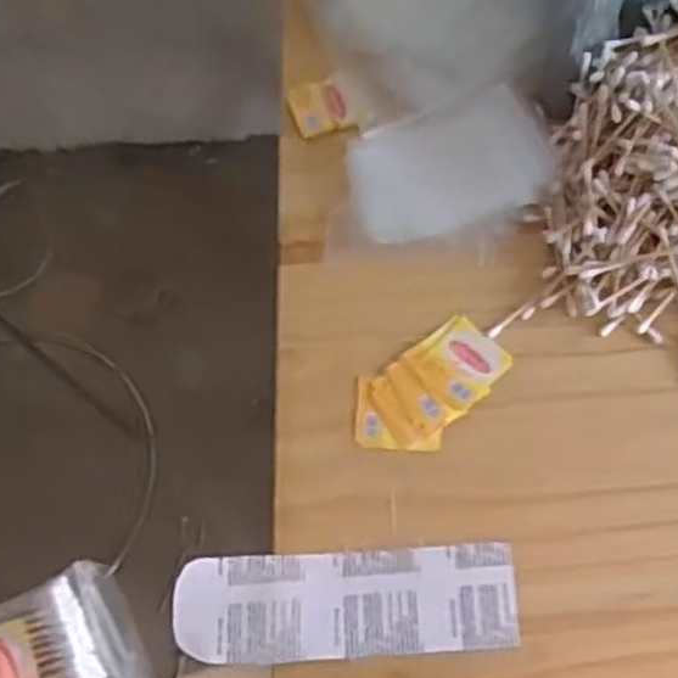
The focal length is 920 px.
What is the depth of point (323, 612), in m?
0.474
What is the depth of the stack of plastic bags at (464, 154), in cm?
56.9
